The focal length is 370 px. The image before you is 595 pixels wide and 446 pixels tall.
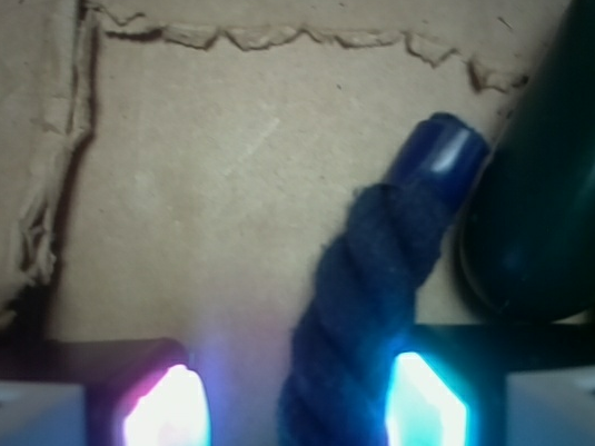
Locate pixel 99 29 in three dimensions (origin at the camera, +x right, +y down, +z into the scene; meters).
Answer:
(-0.040, -0.039, 0.070)

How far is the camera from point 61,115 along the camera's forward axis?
0.066 metres

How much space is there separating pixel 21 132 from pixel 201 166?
3.6 cm

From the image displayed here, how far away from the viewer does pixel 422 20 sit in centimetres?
7.5

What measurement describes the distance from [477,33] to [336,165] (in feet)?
0.138

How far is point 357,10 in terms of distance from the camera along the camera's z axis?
7.5cm

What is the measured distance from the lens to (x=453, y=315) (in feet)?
0.226

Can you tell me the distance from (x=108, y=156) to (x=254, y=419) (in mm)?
55

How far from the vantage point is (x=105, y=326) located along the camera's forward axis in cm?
6.2

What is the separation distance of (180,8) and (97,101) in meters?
0.025

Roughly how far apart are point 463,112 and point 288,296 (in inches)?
1.94

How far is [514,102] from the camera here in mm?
74

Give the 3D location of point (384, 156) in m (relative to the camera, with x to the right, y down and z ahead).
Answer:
(0.016, -0.013, 0.070)

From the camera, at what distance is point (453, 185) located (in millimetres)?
62

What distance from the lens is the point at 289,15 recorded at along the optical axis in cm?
7.3

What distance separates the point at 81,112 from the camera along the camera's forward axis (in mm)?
67

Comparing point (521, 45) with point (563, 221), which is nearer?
point (563, 221)

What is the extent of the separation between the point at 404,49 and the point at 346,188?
0.032 m

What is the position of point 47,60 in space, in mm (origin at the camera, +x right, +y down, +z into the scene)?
(-50, -32, 68)
